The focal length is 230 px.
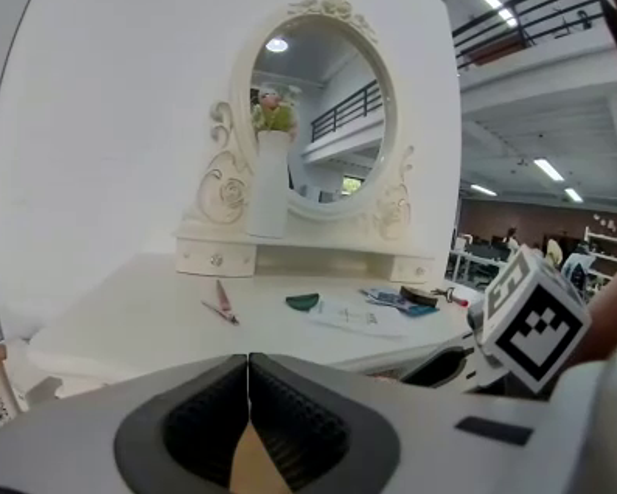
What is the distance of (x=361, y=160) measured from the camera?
719 millimetres

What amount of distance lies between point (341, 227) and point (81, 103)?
2.641ft

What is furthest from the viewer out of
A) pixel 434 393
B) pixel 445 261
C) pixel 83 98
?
pixel 445 261

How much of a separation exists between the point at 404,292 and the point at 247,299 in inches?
13.51

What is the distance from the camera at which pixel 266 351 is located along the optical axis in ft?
0.827

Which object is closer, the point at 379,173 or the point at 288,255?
the point at 288,255

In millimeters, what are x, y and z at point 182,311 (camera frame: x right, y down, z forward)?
(-175, 94, 293)

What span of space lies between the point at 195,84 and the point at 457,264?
638.9 centimetres

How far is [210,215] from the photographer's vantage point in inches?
21.10

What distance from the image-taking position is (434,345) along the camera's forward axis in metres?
0.340

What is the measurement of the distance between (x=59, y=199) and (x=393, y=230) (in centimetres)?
99.4

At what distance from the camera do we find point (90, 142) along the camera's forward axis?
39.9 cm

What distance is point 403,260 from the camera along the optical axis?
25.98 inches

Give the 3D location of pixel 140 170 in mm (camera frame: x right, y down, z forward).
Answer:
(-402, -196, 462)

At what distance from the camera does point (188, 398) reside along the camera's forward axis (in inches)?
2.40

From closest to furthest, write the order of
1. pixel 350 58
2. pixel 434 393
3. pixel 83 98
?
pixel 434 393 < pixel 83 98 < pixel 350 58

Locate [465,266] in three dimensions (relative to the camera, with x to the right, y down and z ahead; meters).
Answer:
(3.918, 0.465, 5.592)

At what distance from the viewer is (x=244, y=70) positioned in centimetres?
49.7

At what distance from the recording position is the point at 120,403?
0.051 metres

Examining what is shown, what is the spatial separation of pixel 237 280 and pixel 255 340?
215mm

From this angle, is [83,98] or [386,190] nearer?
[83,98]

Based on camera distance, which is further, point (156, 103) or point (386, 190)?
point (386, 190)

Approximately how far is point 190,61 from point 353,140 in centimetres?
51.1
